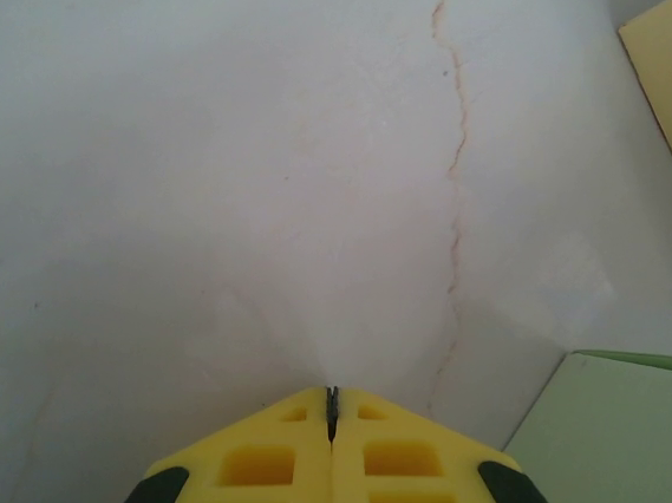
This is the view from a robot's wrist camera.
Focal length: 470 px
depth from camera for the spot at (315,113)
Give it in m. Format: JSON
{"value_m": 0.101}

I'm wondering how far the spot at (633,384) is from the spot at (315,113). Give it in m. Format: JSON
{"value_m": 0.090}

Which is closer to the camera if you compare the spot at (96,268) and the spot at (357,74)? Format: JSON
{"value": "spot at (96,268)"}

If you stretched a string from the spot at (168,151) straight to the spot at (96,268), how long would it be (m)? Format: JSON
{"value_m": 0.026}

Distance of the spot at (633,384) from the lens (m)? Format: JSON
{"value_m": 0.100}

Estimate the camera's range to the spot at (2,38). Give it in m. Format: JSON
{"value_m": 0.079}

